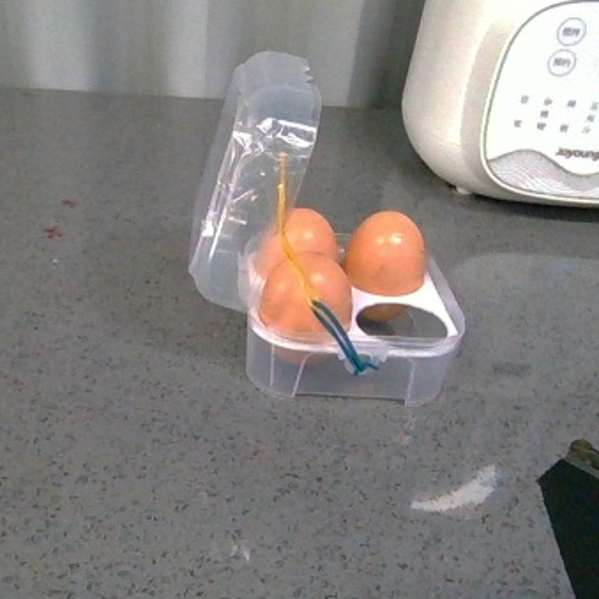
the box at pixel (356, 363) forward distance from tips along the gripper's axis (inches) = 7.0
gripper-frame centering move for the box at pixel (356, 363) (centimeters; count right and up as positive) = (6.1, -10.0)
